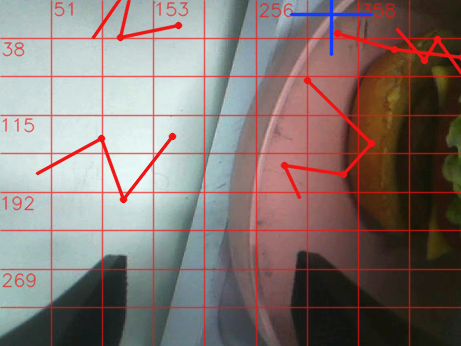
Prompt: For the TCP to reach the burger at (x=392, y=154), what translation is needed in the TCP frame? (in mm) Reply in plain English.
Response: You'd move 92 mm to the right, 11 mm up and 90 mm forward.

